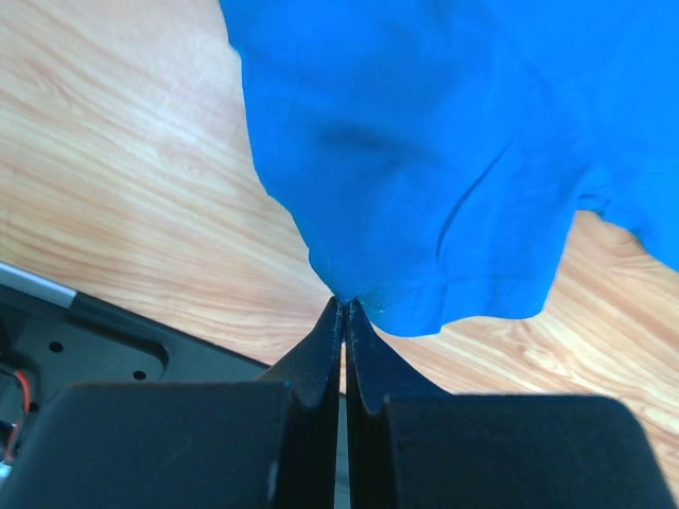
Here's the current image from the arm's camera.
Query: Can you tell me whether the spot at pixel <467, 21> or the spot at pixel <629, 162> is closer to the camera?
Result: the spot at pixel <467, 21>
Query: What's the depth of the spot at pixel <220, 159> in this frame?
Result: about 7.2 in
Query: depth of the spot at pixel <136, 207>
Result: about 7.3 in
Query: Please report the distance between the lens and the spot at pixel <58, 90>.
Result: about 6.5 in
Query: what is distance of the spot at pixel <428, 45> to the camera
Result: about 6.8 in
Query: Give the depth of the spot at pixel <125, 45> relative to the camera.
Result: about 6.3 in
